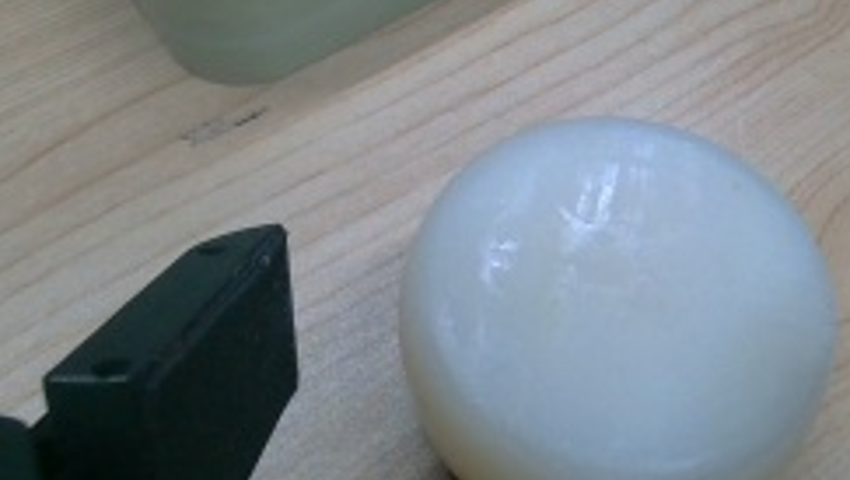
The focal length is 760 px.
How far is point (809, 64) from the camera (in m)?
0.182
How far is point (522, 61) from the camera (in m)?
0.179
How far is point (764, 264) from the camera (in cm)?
11.2
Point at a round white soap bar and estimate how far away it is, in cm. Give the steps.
Position in the image: (620, 292)
Opposite edges: (418, 235), (806, 429)
Size in the image = √((806 − 418)² + (429 − 235)²) = 434 px
Real size ≈ 6.3 cm
Depth = focal length × real size / size in the image = 760 × 6.3 / 434 = 11.0 cm
